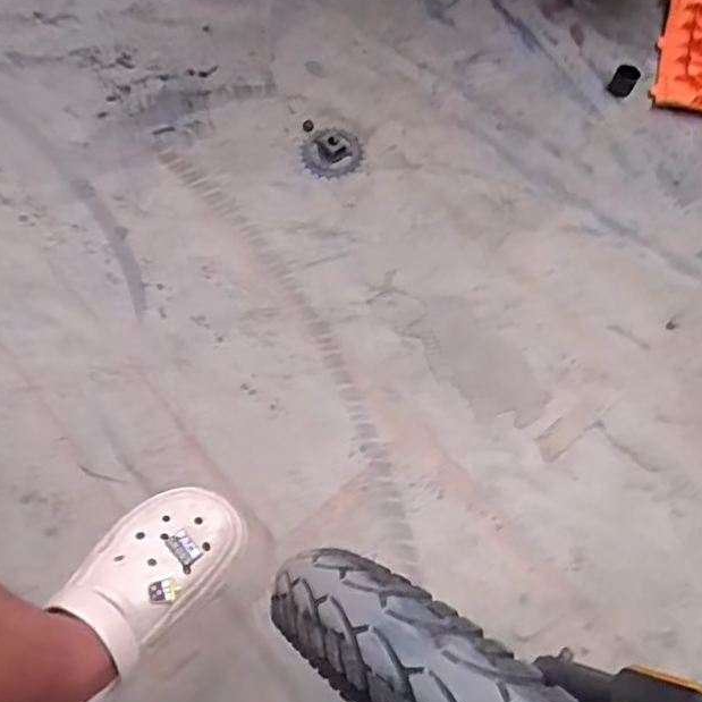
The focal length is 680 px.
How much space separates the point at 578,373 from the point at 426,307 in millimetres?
198

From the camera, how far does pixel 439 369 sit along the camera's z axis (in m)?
0.81

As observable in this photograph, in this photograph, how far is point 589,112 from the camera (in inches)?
39.12

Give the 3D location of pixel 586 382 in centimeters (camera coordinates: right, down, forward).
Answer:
(28.0, 3.8, 80.9)

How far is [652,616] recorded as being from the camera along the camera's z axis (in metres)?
0.70

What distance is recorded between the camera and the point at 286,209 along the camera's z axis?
888 millimetres

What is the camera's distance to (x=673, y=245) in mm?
897

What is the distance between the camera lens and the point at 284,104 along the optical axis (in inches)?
37.56

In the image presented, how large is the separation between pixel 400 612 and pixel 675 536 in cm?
49.8

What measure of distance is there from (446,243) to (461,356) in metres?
0.16

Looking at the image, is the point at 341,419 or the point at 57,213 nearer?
the point at 341,419

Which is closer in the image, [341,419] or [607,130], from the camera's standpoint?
[341,419]

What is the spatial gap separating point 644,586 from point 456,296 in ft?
1.26

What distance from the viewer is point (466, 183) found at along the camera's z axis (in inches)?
36.51

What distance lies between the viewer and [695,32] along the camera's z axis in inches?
41.19

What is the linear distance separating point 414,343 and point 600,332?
231 mm

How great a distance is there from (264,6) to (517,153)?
0.47 m

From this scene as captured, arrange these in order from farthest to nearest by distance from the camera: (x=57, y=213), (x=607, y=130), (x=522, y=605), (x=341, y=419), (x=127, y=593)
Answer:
(x=607, y=130)
(x=57, y=213)
(x=341, y=419)
(x=522, y=605)
(x=127, y=593)

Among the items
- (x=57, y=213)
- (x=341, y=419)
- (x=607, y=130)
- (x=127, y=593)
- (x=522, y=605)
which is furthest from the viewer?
(x=607, y=130)

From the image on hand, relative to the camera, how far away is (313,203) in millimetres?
893

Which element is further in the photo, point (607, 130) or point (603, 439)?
point (607, 130)

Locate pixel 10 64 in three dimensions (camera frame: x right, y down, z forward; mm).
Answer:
(-483, -407, 949)

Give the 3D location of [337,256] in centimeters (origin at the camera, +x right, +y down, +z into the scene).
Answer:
(-1.8, -12.0, 86.5)
